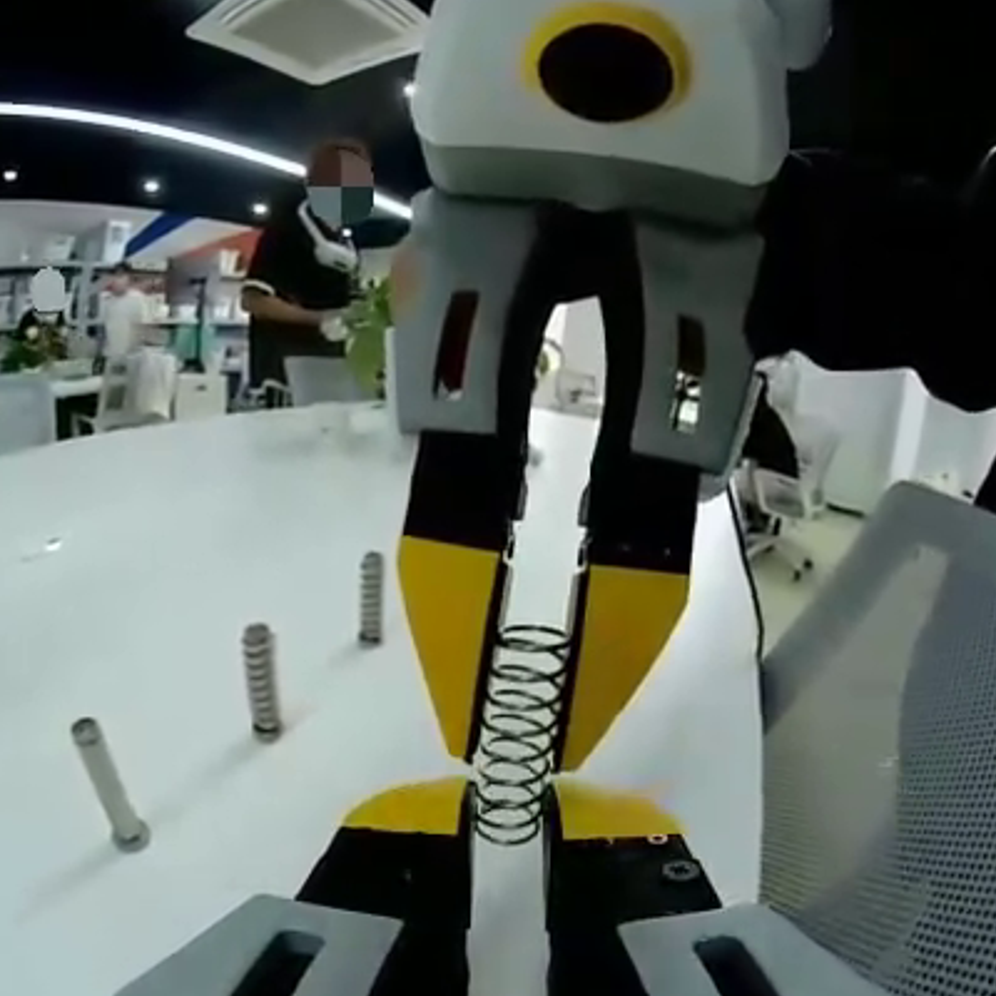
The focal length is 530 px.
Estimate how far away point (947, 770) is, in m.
0.155
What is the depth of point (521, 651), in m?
0.108
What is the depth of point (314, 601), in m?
0.349
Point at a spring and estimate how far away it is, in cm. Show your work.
Position in the image: (519, 720)
Edges: (482, 728), (553, 740)
Size in pixels = sqrt((553 - 482)^2 + (740 - 728)^2) = 72 px
True size ≈ 1.5 cm
Depth = focal length * true size / size in pixels = 530 * 1.5 / 72 = 11.0 cm
